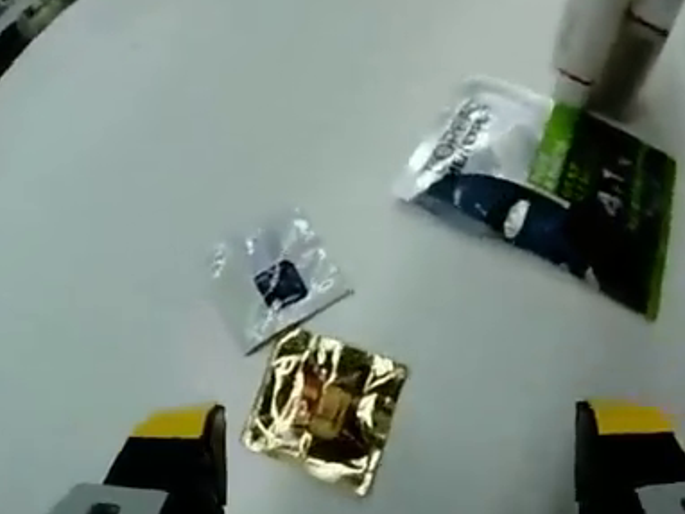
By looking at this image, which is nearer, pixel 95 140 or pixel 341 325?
pixel 341 325

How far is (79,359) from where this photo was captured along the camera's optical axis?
19.2 cm

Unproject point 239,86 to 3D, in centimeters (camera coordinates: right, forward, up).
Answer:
(-8.1, 26.1, 12.7)

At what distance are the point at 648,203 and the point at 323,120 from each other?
207 millimetres

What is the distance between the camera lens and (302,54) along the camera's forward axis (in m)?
0.265

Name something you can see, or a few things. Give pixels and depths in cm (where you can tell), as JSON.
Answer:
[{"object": "gold foil sachet", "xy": [327, 407], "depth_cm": 16.1}, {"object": "green-and-black sachet", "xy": [599, 197], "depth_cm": 17.4}, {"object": "clear sachet", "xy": [278, 274]}]

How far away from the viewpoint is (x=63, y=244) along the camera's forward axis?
9.17 inches

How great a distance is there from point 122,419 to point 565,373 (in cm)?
23.0

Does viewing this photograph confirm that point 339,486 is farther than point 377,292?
No

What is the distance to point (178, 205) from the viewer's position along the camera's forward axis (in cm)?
22.3

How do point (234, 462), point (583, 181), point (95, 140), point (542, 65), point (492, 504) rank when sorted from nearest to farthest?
1. point (492, 504)
2. point (234, 462)
3. point (583, 181)
4. point (542, 65)
5. point (95, 140)

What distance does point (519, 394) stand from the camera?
147 millimetres

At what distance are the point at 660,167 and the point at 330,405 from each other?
0.791 ft

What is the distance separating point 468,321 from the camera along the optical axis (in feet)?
0.542

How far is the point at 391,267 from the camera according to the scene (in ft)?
0.598

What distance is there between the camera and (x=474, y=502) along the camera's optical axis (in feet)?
0.433

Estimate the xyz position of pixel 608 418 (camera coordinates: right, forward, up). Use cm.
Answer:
(7.2, 7.9, -4.6)

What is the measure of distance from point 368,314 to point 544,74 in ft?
0.683
